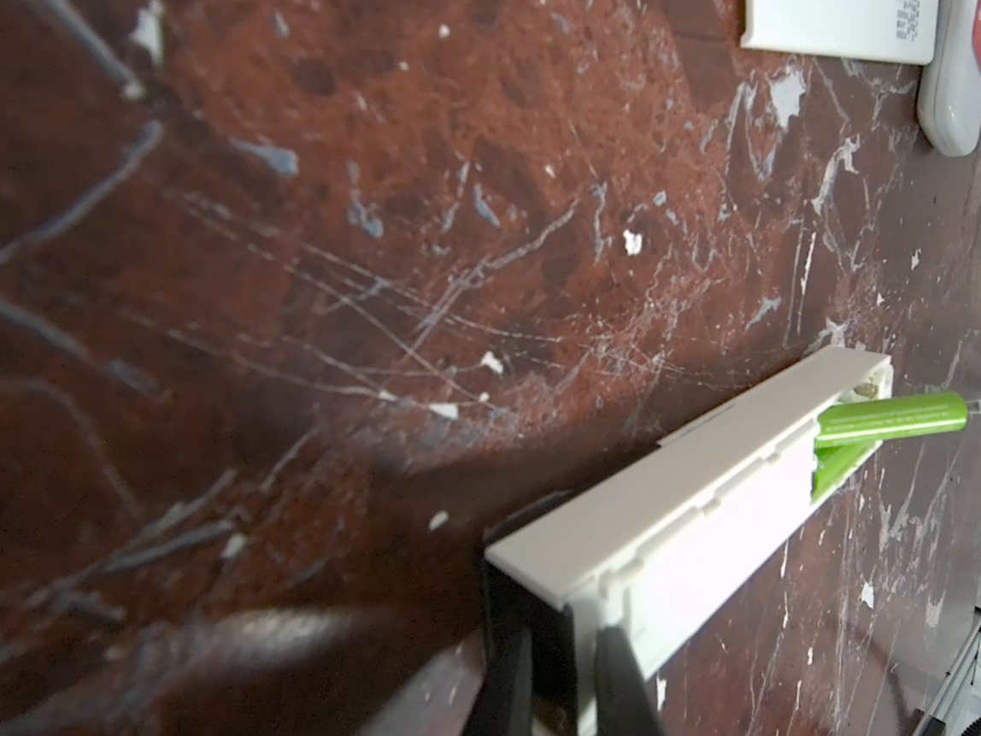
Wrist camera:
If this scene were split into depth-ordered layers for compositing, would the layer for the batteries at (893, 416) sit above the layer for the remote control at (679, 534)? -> no
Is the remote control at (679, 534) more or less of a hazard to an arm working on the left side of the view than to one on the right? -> less
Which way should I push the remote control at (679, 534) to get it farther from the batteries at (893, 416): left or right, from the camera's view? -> left
